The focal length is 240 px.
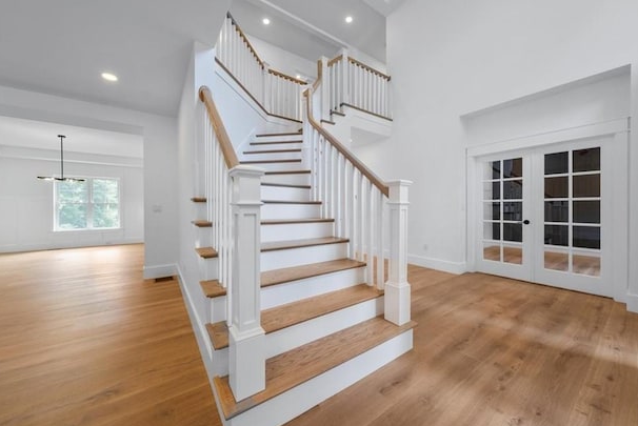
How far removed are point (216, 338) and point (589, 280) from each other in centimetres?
403

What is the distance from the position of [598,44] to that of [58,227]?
11335 millimetres

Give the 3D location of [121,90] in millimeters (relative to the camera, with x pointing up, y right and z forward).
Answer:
(1459, -2363, 2891)

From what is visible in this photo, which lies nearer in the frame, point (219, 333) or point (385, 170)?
point (219, 333)

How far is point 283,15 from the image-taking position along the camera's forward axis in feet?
17.8

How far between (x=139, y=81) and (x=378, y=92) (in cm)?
364

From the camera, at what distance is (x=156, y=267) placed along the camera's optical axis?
3.73m

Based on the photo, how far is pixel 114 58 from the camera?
2254 millimetres

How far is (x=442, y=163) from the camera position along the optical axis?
3.90 meters

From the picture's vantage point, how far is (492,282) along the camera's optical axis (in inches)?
129

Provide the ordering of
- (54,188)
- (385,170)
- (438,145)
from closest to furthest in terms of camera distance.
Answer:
(438,145) → (385,170) → (54,188)

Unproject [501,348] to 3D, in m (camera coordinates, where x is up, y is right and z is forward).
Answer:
(-1.00, 1.34, 1.77)

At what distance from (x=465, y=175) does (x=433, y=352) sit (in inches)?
118

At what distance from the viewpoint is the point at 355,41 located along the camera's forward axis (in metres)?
6.55

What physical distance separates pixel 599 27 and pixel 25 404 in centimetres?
562

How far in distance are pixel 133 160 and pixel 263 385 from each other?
28.6ft

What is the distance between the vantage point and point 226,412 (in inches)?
39.4

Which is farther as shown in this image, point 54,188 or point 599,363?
point 54,188

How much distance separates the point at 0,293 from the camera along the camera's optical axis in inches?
120

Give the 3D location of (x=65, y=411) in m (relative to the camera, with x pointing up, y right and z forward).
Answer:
(-1.05, -1.34, 1.25)

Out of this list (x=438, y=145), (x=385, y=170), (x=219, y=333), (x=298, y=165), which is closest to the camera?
(x=219, y=333)

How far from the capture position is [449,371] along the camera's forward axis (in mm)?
1522

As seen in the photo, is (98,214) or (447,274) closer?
(447,274)
